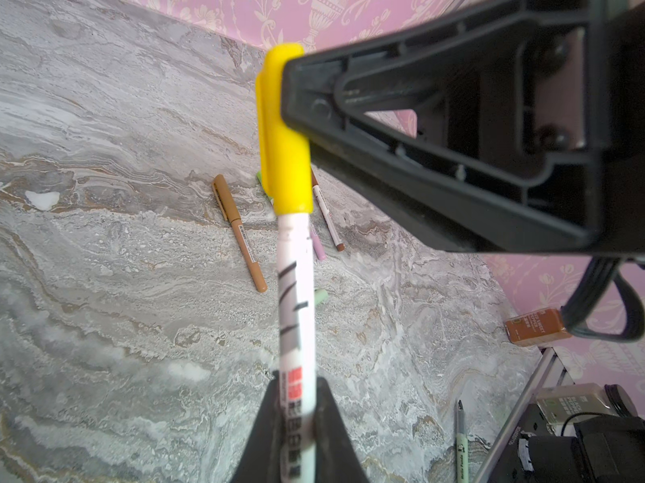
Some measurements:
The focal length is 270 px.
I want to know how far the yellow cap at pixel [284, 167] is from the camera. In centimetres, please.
7.0
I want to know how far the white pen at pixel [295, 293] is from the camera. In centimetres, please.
7.1
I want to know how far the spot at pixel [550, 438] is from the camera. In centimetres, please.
39.2
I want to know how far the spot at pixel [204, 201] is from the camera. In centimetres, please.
29.3
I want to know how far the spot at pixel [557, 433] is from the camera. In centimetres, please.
46.8
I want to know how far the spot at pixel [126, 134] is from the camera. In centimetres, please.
27.2
